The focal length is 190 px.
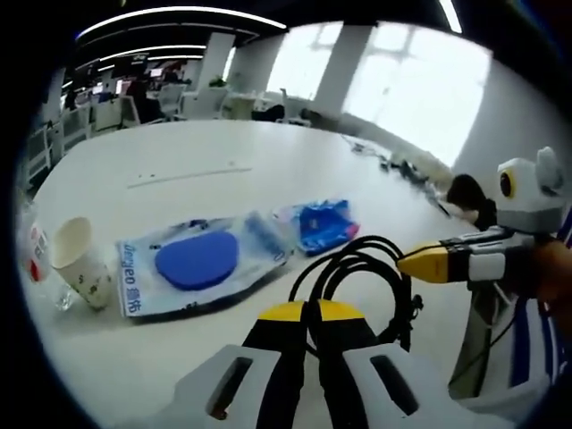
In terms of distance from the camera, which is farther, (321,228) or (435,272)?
(321,228)

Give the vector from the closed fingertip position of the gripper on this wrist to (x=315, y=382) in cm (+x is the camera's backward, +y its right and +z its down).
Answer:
(-0.8, 1.3, 10.3)

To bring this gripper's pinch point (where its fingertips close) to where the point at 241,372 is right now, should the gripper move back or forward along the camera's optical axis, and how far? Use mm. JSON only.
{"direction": "back", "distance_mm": 76}

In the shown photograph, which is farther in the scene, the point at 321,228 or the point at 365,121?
the point at 365,121

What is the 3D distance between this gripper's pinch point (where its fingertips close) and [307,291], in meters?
0.10

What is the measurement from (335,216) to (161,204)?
30.8cm

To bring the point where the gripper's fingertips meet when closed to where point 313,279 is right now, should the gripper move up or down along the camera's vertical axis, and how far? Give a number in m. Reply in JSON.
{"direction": "down", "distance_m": 0.025}

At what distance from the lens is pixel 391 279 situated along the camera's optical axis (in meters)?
0.15

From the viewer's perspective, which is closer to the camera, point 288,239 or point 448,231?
point 288,239

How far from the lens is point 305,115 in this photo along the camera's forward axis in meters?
2.38

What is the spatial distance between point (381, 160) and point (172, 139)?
1.04 meters

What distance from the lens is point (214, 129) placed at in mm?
632

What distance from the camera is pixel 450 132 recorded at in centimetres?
144.3

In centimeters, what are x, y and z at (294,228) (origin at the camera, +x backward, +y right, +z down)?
(-26.3, -1.5, 1.1)

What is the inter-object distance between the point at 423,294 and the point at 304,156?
528 mm

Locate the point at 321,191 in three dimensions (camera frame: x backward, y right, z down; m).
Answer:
(-0.439, 0.038, -0.067)

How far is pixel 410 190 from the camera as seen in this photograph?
723 mm

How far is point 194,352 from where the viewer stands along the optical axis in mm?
120

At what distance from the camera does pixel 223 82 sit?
2414mm

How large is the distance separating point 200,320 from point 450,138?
2356mm

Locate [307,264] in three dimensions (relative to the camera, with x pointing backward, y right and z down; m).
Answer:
(-0.255, 0.003, 0.059)

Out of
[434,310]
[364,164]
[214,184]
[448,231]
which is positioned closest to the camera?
[434,310]

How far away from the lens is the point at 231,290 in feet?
0.58

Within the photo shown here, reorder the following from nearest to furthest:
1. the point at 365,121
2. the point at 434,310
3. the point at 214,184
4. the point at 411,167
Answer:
the point at 434,310, the point at 214,184, the point at 411,167, the point at 365,121

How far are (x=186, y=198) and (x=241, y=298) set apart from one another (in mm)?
207

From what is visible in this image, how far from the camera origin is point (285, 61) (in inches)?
112.28

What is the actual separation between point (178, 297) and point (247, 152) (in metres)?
0.46
